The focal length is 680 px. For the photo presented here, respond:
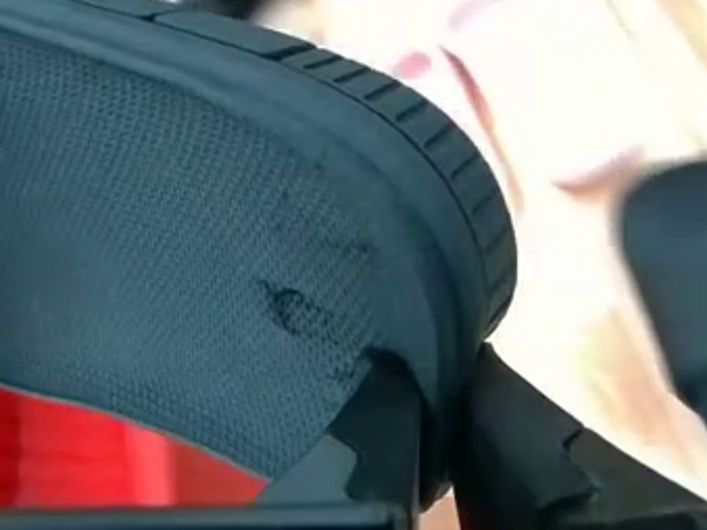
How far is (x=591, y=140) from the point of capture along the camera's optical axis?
0.414m

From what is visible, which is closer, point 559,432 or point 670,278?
point 559,432

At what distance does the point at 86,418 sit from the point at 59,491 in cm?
6.9

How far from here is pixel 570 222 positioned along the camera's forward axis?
410mm

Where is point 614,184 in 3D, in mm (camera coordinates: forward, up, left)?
(398, 48, -156)

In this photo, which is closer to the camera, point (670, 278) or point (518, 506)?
point (518, 506)

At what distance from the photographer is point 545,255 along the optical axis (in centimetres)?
41.5

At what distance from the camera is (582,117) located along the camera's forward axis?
422mm

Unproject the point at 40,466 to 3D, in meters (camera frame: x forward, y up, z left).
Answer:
(0.644, -0.189, 0.294)

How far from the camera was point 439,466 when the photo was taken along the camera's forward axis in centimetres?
9.3

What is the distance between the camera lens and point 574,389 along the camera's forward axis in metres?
0.382

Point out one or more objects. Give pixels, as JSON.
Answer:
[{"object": "held black slide", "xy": [103, 211]}]

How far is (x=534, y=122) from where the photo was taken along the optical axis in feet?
1.454

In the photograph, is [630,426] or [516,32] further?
[516,32]

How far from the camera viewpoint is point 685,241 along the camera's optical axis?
1.038 feet

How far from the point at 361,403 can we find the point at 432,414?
0.011 m

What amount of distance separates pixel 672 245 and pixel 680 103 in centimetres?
11.3

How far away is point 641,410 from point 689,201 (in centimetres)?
11.4
